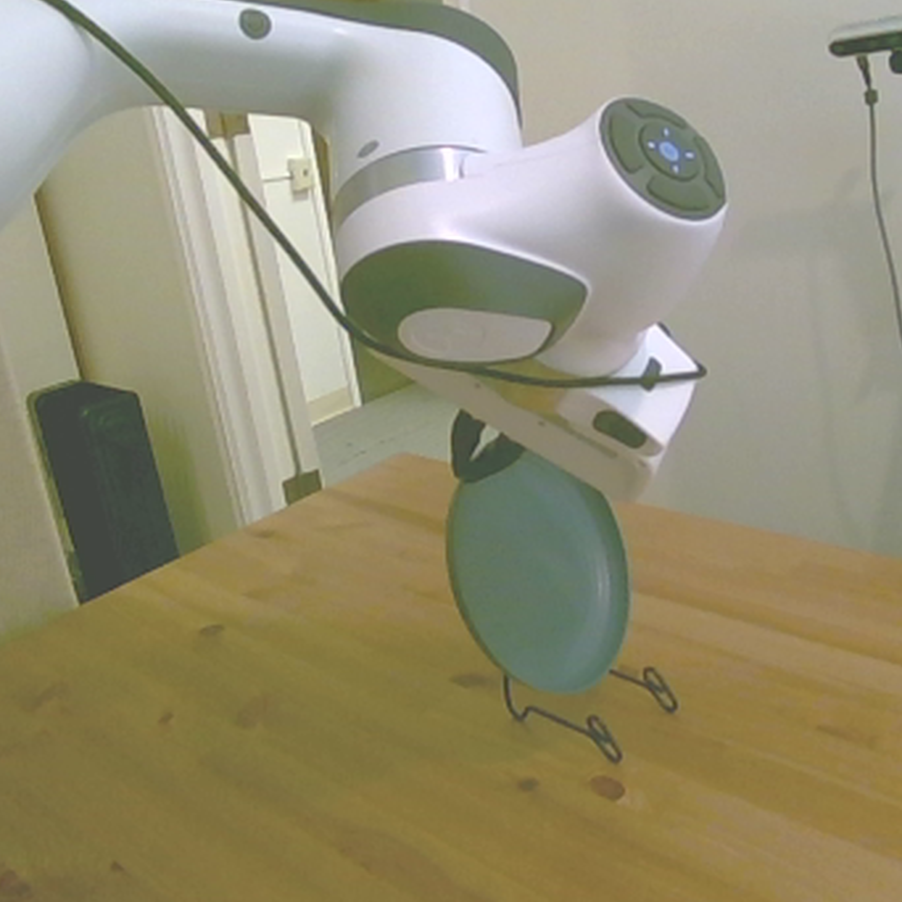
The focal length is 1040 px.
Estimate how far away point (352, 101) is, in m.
0.491
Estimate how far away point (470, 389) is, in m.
0.633
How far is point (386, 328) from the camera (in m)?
0.463
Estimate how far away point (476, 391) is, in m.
0.632
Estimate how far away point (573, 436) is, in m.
0.624
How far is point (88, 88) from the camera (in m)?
0.424
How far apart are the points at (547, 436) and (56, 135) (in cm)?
32.7
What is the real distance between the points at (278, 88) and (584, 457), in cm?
28.0
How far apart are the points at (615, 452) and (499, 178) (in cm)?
22.7
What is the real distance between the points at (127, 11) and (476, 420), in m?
0.328
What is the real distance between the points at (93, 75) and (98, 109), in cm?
2.8
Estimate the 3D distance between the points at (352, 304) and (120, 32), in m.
0.147
